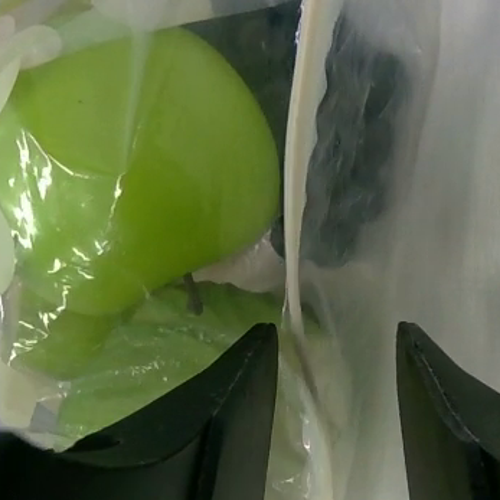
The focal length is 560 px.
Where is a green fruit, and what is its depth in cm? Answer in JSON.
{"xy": [127, 164], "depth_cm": 12.9}
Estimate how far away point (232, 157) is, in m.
0.145
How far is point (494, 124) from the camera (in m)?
0.153
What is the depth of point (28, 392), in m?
0.149
